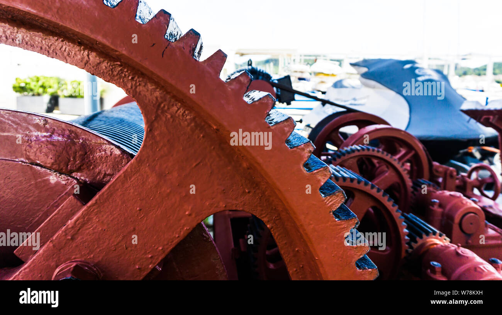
If I'm looking through this camera, how far away is the ribbed metal drum?
1: 0.79 metres
2: 1.18 metres
3: 1.77 metres
4: 0.52 metres
3
Sanity check: how long is the smaller red gear at (375, 219) really?
1: 0.25 metres
2: 0.85 metres
3: 0.46 metres
3
Need depth of the metal rod from the camera.
1: 2.49 metres
2: 0.28 metres
3: 1.20 metres
4: 0.58 metres
1
How far is the smaller red gear at (375, 219) from where the picture was taken?
1: 1.95 metres
2: 3.66 metres
1
